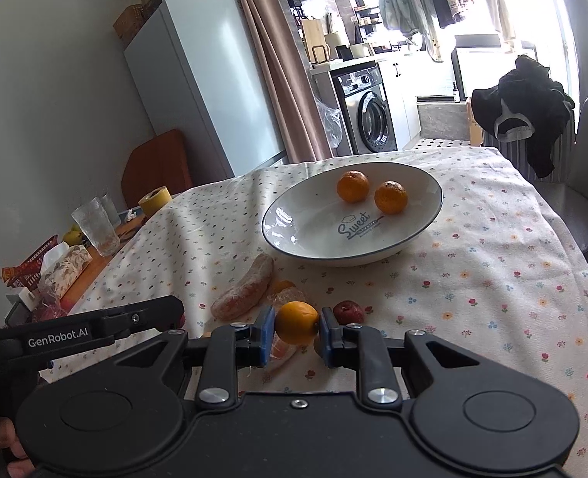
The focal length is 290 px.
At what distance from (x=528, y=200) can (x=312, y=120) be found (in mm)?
1216

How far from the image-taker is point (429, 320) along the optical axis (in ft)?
0.655

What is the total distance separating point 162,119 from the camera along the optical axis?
3.946 ft

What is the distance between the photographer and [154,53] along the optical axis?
947 millimetres

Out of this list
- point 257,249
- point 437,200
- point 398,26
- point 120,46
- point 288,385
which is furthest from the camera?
point 398,26

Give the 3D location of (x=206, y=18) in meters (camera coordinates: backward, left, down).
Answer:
(-0.876, 0.363, -0.902)

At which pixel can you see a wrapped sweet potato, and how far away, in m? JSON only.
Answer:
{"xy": [244, 293], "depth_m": 0.267}

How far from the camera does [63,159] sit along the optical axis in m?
0.988

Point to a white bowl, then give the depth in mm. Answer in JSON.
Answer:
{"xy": [310, 236], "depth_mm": 338}

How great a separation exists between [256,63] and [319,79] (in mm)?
504

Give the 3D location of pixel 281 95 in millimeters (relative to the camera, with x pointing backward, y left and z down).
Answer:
(-1206, 58, -657)

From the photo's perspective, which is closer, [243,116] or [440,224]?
[440,224]

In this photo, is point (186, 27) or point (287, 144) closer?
point (186, 27)

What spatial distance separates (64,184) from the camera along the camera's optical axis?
1.015m

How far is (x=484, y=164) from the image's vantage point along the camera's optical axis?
0.356 meters

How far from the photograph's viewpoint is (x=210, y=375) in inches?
2.50

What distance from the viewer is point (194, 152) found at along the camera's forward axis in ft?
3.901

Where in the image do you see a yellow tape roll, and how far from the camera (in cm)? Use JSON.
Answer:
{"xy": [155, 195], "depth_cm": 61.7}

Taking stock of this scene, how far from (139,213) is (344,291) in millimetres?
677

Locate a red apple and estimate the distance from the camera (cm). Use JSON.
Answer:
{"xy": [349, 312], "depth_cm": 21.2}

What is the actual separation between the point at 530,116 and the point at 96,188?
190.5cm
